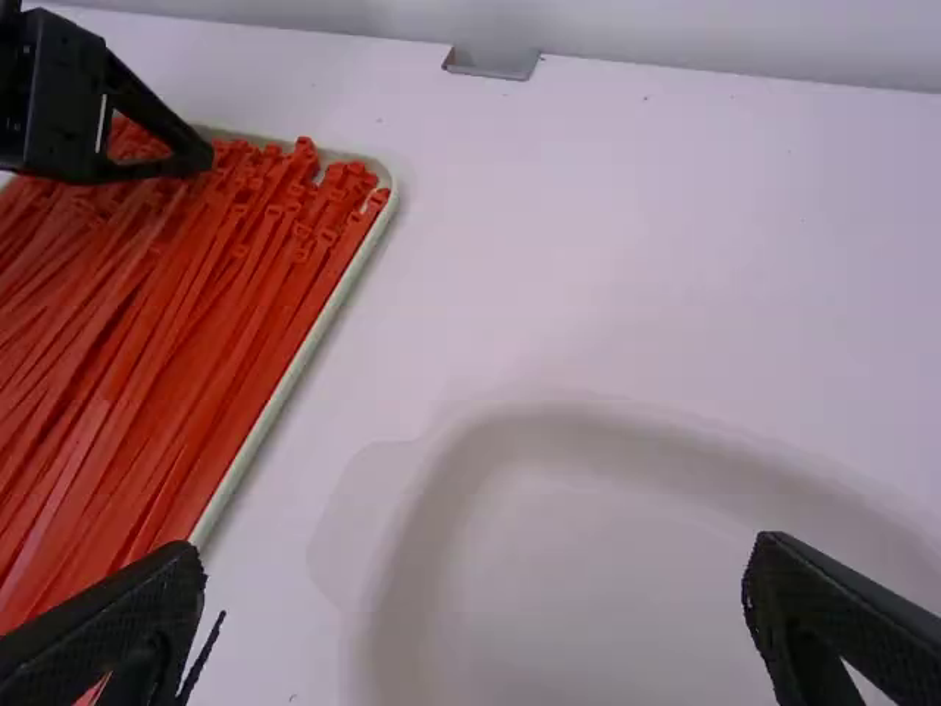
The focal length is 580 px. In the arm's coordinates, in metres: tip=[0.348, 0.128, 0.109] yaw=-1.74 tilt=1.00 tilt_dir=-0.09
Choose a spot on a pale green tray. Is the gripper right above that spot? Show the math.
Pale green tray: at (283, 386)
Going straight down, the gripper lands at: (523, 644)
Gap right in the picture: about -0.108 m
Gap up in the picture: about 0.110 m
Picture right, in the arm's axes = (cos(yaw), sin(yaw)) = (cos(-1.74), sin(-1.74)) = (-0.168, -0.986)
Picture up, in the arm's axes = (-sin(yaw), cos(yaw)) = (0.986, -0.168)
Move = gap right * picture right + gap up * picture up = -0.108 * (-0.168, -0.986) + 0.110 * (0.986, -0.168) = (0.127, 0.088) m
Goal = tip + move = (0.348, 0.128) + (0.127, 0.088) = (0.475, 0.216) m
Length of the move = sqrt(0.127^2 + 0.088^2) = 0.155 m
Lined up (within 0.02 m)? 0.155 >= 0.02, so no
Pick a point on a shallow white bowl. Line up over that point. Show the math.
Shallow white bowl: at (588, 421)
Going straight down, the gripper lands at: (523, 644)
Gap right in the picture: about 0.030 m
Gap up in the picture: about 0.075 m
Picture right, in the arm's axes = (cos(yaw), sin(yaw)) = (cos(-1.74), sin(-1.74)) = (-0.168, -0.986)
Picture up, in the arm's axes = (-sin(yaw), cos(yaw)) = (0.986, -0.168)
Move = gap right * picture right + gap up * picture up = 0.030 * (-0.168, -0.986) + 0.075 * (0.986, -0.168) = (0.069, -0.042) m
Goal = tip + move = (0.348, 0.128) + (0.069, -0.042) = (0.417, 0.086) m
Length of the move = sqrt(0.069^2 + (-0.042)^2) = 0.081 m
Lined up before the move (within 0.02 m)? 0.081 >= 0.02, so no
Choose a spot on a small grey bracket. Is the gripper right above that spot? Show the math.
Small grey bracket: at (491, 63)
Going straight down, the gripper lands at: (523, 644)
Gap right in the picture: about -0.006 m
Gap up in the picture: about 0.366 m
Picture right, in the arm's axes = (cos(yaw), sin(yaw)) = (cos(-1.74), sin(-1.74)) = (-0.168, -0.986)
Picture up, in the arm's axes = (-sin(yaw), cos(yaw)) = (0.986, -0.168)
Move = gap right * picture right + gap up * picture up = -0.006 * (-0.168, -0.986) + 0.366 * (0.986, -0.168) = (0.362, -0.056) m
Goal = tip + move = (0.348, 0.128) + (0.362, -0.056) = (0.710, 0.072) m
Length of the move = sqrt(0.362^2 + (-0.056)^2) = 0.366 m
Lined up (within 0.02 m)? 0.366 >= 0.02, so no
